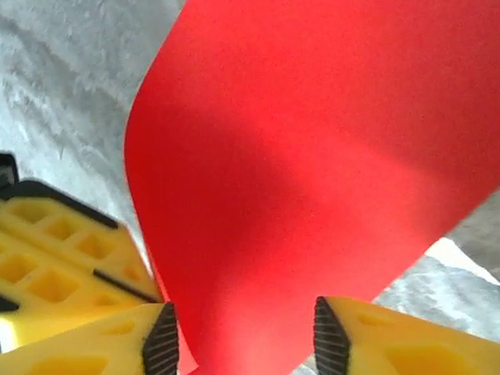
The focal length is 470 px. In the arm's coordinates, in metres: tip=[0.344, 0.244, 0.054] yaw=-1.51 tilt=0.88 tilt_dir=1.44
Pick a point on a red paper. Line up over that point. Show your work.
Red paper: at (396, 23)
Spot straight below the gripper: (364, 251)
Offset right in the picture ≈ 0.005 m
Offset up in the picture ≈ 0.056 m
Picture right, in the arm's axes = (cos(yaw), sin(yaw)) = (cos(-1.51), sin(-1.51)) = (0.061, -0.998)
Picture up, in the arm's axes = (-sin(yaw), cos(yaw)) = (0.998, 0.061)
Move = offset right × picture right + offset up × picture up = 0.005 × (0.061, -0.998) + 0.056 × (0.998, 0.061) = (0.056, -0.002) m
New position = tip + move = (0.344, 0.244) + (0.056, -0.002) = (0.400, 0.242) m
Distance to move = √(0.056² + (-0.002)²) = 0.056 m
Already lined up (within 0.02 m)? 0.056 ≥ 0.02, so no
